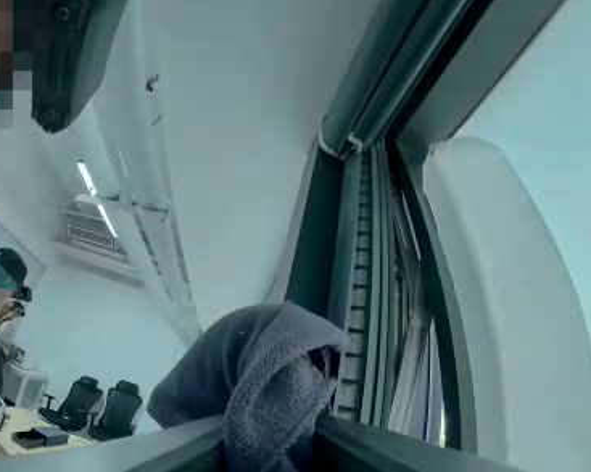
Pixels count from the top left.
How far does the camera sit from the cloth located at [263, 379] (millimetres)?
The cloth located at [263, 379] sits 77 mm from the camera.

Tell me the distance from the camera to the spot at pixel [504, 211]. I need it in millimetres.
The camera depth at the spot at pixel [504, 211] is 162 mm.

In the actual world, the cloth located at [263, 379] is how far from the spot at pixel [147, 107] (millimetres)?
The direct distance between the cloth located at [263, 379] and the spot at pixel [147, 107] works out to 768 mm.

